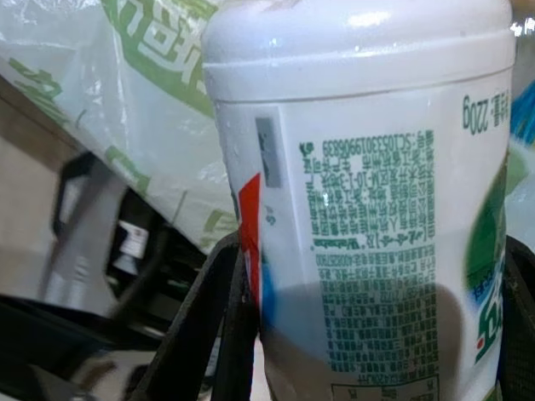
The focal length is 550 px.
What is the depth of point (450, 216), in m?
0.086
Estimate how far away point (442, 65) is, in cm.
7.7
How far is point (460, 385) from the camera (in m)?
0.099
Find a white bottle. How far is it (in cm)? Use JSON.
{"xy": [359, 72], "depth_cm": 7.6}
